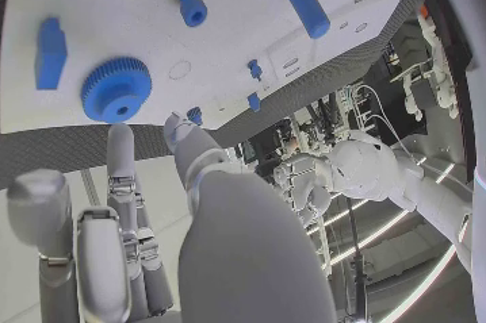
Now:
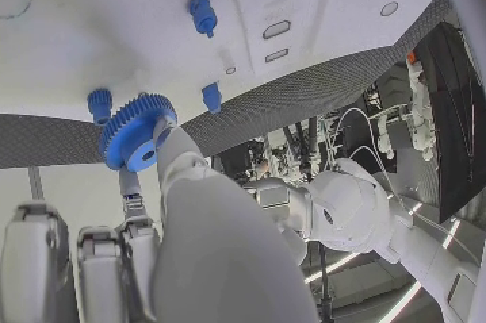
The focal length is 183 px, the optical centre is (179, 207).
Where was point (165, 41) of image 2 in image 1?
[232, 80]
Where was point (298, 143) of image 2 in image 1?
[321, 118]
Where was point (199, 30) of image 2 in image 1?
[253, 77]
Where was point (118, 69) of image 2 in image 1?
[206, 96]
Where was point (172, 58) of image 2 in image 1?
[234, 86]
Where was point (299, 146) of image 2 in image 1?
[323, 120]
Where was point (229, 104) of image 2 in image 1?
[263, 101]
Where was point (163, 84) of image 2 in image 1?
[226, 99]
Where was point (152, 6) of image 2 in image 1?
[230, 68]
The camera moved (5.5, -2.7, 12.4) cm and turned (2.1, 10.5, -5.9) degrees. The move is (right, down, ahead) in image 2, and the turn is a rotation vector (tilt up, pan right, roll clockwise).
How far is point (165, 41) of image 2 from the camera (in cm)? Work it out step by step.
In image 1: (232, 80)
Lens distortion: too large to triangulate
Depth: about 11.5 cm
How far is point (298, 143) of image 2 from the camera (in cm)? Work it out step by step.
In image 1: (321, 118)
Lens distortion: too large to triangulate
Depth: about 62.7 cm
